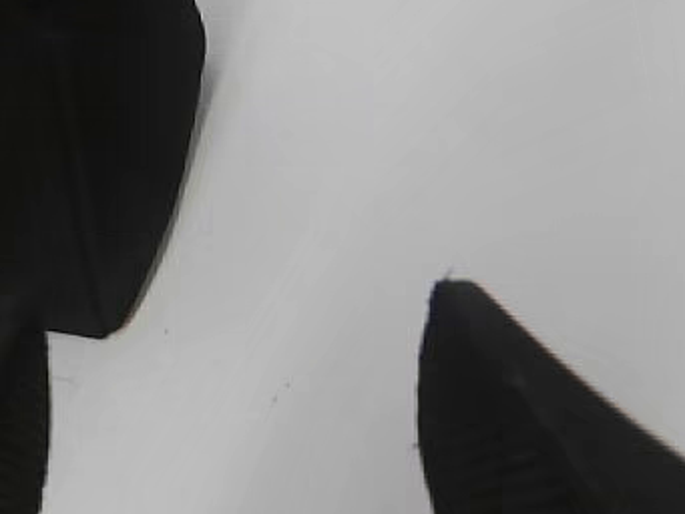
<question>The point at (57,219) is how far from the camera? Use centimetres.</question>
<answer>About 35.9 centimetres.</answer>
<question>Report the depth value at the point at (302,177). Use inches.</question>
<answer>Close to 18.6 inches.</answer>
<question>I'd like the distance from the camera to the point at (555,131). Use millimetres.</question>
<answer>Approximately 492 millimetres.</answer>
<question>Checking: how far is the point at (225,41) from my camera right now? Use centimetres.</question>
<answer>Close to 49.1 centimetres.</answer>
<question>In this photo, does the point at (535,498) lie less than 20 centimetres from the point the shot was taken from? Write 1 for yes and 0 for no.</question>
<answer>1</answer>
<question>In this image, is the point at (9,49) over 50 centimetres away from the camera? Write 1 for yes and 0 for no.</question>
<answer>0</answer>
